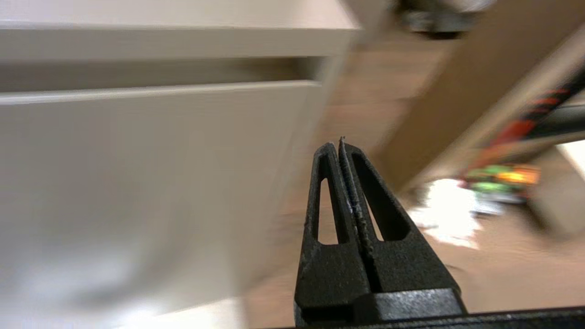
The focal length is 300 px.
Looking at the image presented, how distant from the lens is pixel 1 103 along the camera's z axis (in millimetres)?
183

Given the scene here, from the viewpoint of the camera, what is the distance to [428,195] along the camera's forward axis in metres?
1.071

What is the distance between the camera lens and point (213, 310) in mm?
778

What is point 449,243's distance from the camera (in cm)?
101.8

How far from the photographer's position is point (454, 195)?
1074mm
